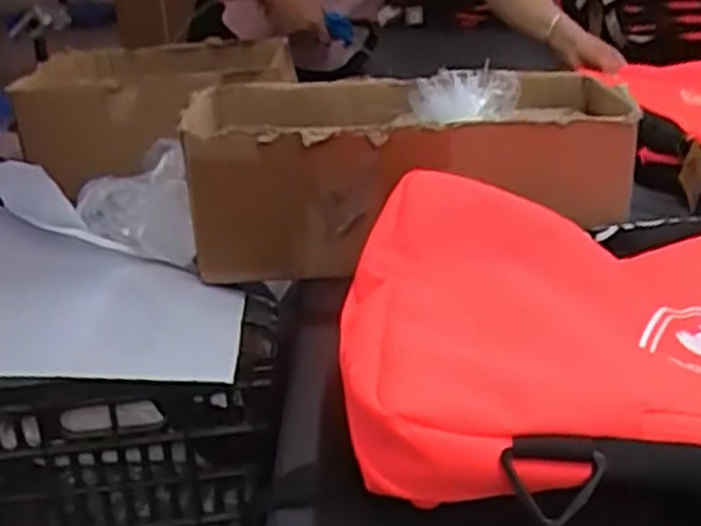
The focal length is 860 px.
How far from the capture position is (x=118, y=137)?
3.893 ft

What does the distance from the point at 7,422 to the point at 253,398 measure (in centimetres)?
21.0

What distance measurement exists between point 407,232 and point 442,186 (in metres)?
0.063

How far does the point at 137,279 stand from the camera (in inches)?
31.32

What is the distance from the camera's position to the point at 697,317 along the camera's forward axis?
2.044ft

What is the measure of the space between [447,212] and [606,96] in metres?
0.364

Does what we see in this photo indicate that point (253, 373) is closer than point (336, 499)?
No

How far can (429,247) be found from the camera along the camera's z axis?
2.099 ft

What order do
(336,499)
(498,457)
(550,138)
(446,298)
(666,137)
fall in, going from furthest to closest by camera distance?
1. (666,137)
2. (550,138)
3. (446,298)
4. (336,499)
5. (498,457)

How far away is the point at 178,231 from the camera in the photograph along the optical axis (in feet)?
3.255

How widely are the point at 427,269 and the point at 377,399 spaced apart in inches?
7.41

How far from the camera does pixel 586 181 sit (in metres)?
0.810

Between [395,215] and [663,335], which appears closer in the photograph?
[663,335]

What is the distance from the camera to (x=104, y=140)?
1.206 metres

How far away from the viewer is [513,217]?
0.661m

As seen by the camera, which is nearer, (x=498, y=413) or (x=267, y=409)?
(x=498, y=413)

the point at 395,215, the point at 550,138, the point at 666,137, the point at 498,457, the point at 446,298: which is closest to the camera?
the point at 498,457

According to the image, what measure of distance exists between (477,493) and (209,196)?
428mm

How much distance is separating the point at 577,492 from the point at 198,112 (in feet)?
1.884

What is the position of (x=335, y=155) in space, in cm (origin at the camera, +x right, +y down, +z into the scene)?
(-1.2, -9.2, 74.5)

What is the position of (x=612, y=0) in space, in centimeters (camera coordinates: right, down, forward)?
(59.8, -59.8, 194.6)

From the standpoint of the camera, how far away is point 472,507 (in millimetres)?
454

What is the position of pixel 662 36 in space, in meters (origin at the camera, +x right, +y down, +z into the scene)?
(0.724, -0.527, 1.975)
